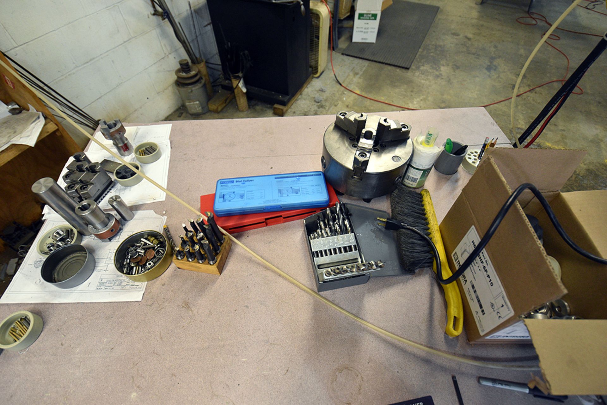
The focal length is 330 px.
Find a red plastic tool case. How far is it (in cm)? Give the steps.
Pixel: (261, 217)
Edges: (201, 212), (337, 201)
Span in the image = sqrt((337 - 201)^2 + (212 - 201)^2) = 136 px
Physical span ≈ 26.8 cm
Depth = focal length * physical span / span in the image = 330 * 26.8 / 136 = 65.0 cm
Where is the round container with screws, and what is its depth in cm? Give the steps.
Pixel: (143, 255)
Edges: (115, 266), (170, 246)
Span in the image = sqrt((170 - 115)^2 + (266 - 246)^2) = 59 px
Physical span ≈ 10.7 cm
Depth = focal length * physical span / span in the image = 330 * 10.7 / 59 = 59.8 cm
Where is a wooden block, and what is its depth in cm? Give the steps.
Pixel: (205, 264)
Edges: (179, 267), (229, 253)
Span in the image = sqrt((229 - 179)^2 + (267 - 253)^2) = 52 px
Physical span ≈ 9.4 cm
Depth = focal length * physical span / span in the image = 330 * 9.4 / 52 = 59.7 cm
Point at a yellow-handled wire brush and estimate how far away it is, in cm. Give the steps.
Pixel: (424, 245)
Edges: (398, 186), (460, 333)
Span in the image = sqrt((460 - 398)^2 + (333 - 186)^2) = 160 px
Physical span ≈ 28.5 cm
Depth = focal length * physical span / span in the image = 330 * 28.5 / 160 = 58.8 cm
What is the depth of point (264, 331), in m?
0.547
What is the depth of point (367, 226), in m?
0.630
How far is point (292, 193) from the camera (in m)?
0.645
